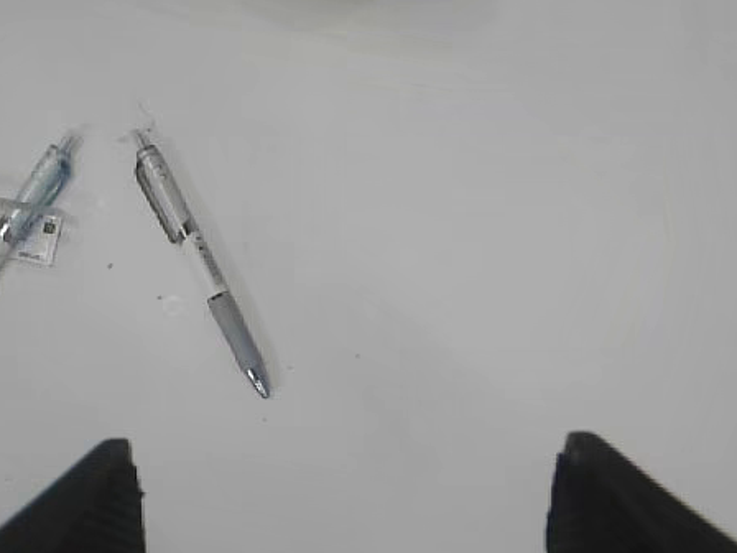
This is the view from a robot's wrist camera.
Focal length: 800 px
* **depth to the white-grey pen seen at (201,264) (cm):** 39.7
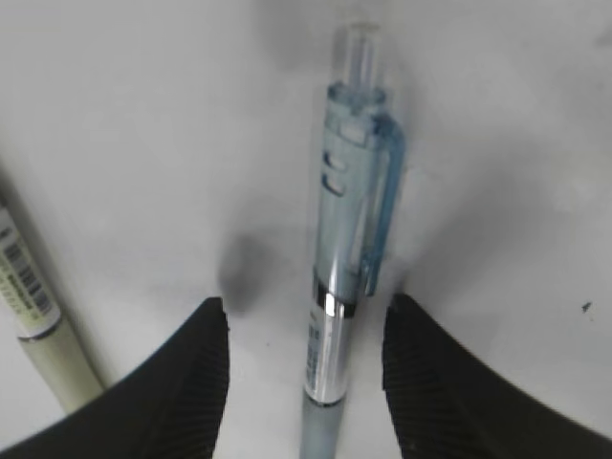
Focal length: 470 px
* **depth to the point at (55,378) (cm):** 13.0
